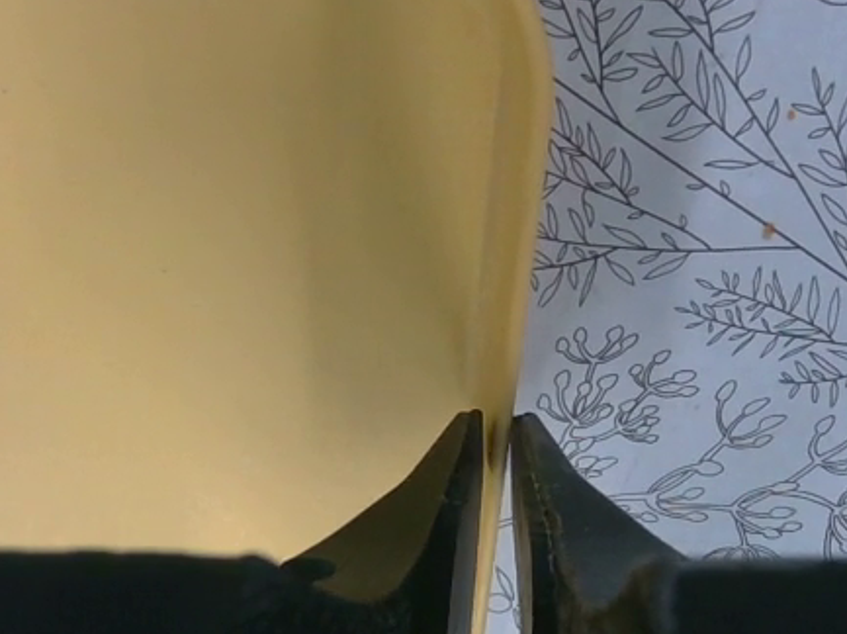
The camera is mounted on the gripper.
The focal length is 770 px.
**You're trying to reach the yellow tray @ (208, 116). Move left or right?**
left

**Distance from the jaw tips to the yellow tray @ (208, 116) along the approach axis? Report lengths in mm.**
33 mm

